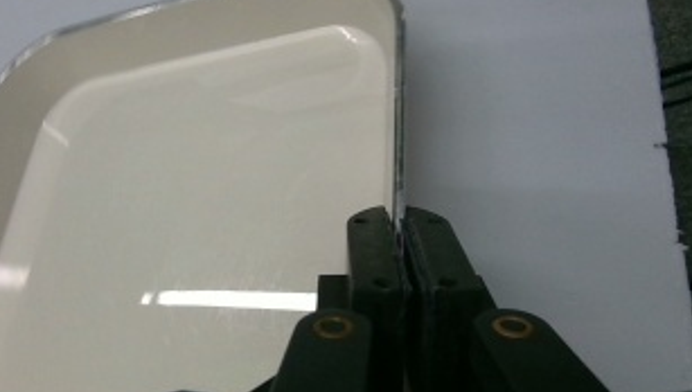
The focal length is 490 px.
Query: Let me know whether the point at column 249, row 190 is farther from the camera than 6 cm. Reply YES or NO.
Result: YES.
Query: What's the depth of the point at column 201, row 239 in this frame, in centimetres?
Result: Its depth is about 14.2 cm.
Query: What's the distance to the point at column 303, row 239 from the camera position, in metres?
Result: Maybe 0.118 m.
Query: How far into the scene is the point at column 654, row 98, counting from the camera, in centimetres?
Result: It's 11.8 cm away.
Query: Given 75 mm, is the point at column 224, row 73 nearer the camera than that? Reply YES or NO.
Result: NO.
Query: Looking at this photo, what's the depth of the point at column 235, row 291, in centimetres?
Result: 13.2 cm from the camera.
